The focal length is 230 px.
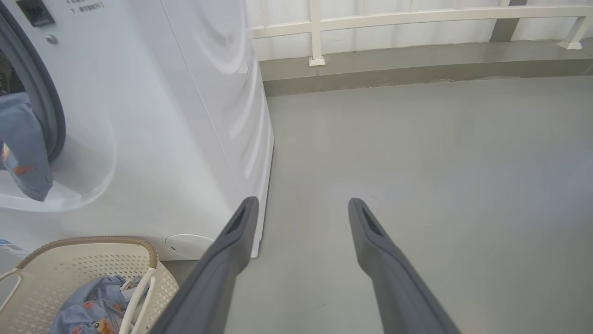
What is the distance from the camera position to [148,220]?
0.36m

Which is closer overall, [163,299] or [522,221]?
[163,299]

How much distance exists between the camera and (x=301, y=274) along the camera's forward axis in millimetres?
435

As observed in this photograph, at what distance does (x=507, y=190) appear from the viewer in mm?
508

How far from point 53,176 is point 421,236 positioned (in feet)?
2.10

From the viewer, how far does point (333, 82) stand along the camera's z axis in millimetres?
921

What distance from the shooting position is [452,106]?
2.555 ft

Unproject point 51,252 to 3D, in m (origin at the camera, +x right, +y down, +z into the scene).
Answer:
(-0.465, 0.159, 0.399)

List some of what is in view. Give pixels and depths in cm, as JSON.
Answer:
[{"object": "white railing", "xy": [316, 30], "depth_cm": 86.1}]

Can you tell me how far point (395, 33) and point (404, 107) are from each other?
43.5 cm

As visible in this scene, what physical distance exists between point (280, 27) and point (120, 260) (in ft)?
2.87

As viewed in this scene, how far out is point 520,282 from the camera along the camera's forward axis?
0.37 meters

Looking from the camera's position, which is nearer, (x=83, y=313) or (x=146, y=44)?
(x=146, y=44)

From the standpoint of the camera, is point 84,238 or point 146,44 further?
point 84,238

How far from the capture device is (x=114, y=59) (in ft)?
0.61

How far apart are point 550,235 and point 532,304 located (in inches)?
6.38

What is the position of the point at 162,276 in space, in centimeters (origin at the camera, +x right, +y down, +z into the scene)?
(-22.7, 18.3, 37.4)

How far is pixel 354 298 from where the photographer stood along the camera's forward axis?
1.290 feet
